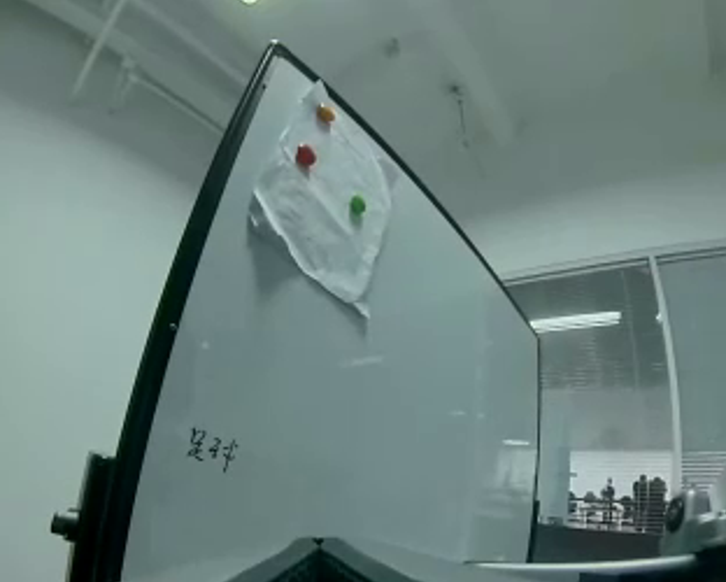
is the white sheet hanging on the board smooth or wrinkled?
wrinkled
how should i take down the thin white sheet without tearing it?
hold the sheet steady and take off the round colored pieces one at a time before lifting it away.
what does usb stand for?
universal serial bus
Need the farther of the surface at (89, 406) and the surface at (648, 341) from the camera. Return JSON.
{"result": "surface at (648, 341)"}
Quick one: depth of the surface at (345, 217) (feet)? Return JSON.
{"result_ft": 1.6}
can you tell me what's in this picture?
a tilted view of a dark-framed whiteboard in an indoor room, with a white sheet stuck on it, some black handwriting lower down and glass windows off to the right.
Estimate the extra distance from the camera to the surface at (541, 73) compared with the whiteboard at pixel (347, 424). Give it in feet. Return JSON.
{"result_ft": 6.2}
